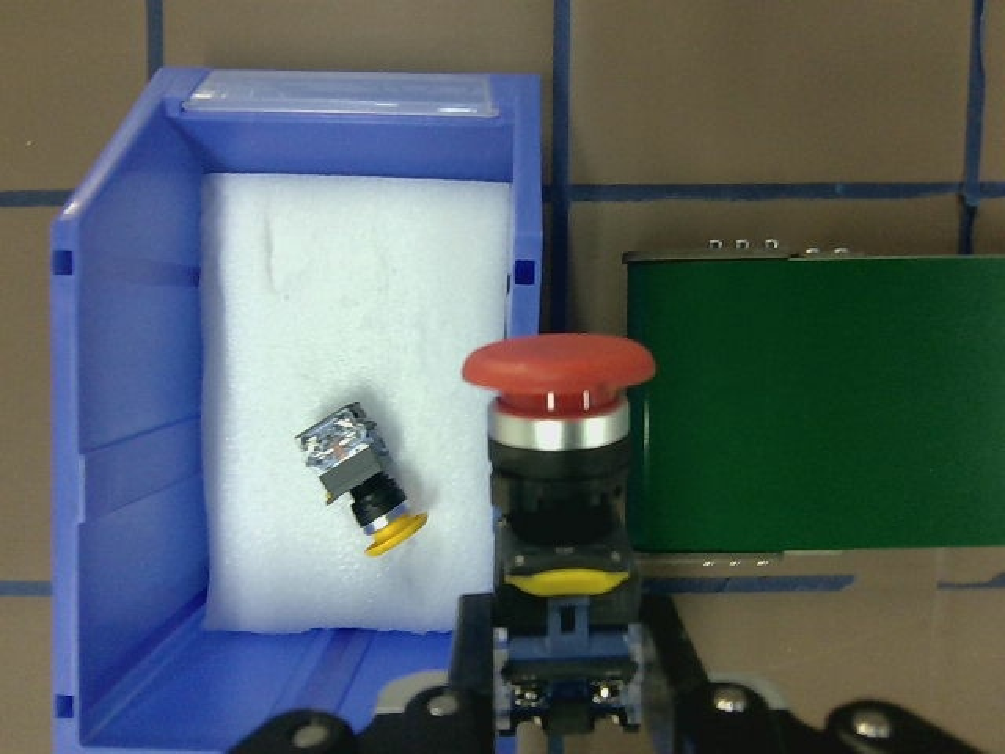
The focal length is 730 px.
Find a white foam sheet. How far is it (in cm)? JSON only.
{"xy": [354, 289], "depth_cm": 40.6}
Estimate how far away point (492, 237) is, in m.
0.403
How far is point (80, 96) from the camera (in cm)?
42.8
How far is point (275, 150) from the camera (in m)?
0.387
